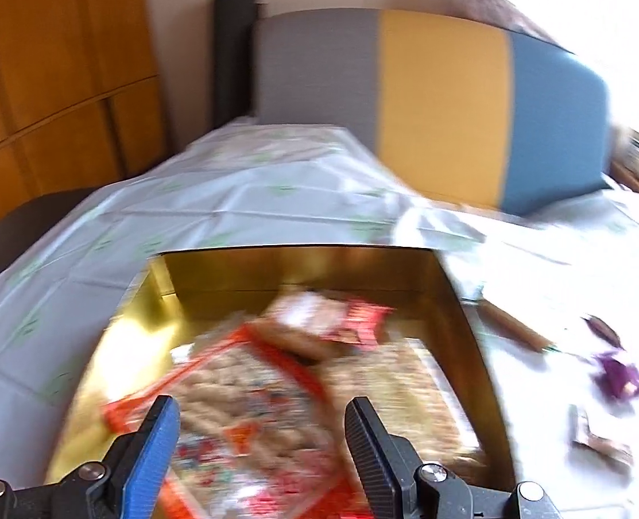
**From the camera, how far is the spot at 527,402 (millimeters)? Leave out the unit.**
244

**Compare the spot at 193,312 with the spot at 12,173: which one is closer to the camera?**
spot at 193,312

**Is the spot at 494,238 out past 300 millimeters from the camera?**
yes

